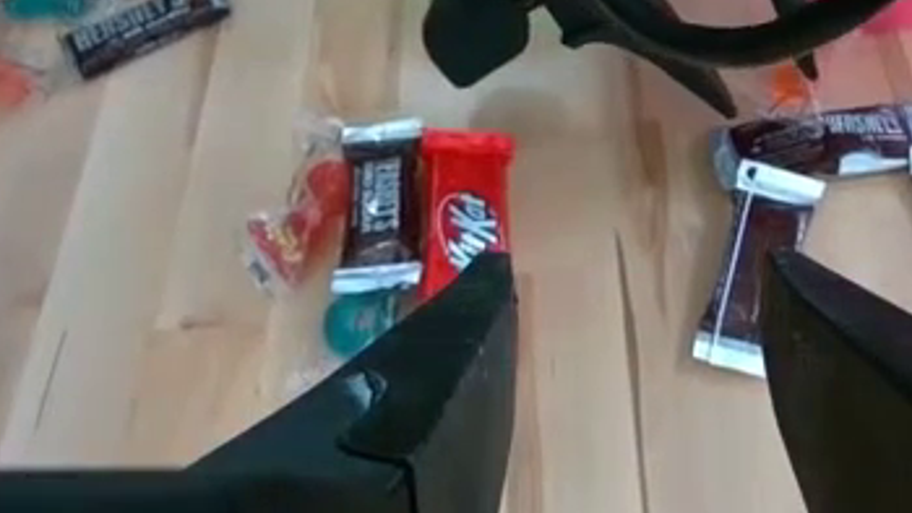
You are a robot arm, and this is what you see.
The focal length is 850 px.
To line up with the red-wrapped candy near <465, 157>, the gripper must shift left.
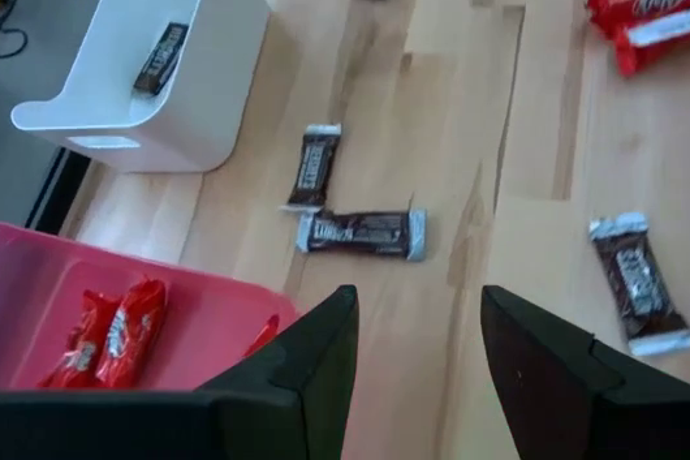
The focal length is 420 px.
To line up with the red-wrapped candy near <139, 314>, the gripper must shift left.
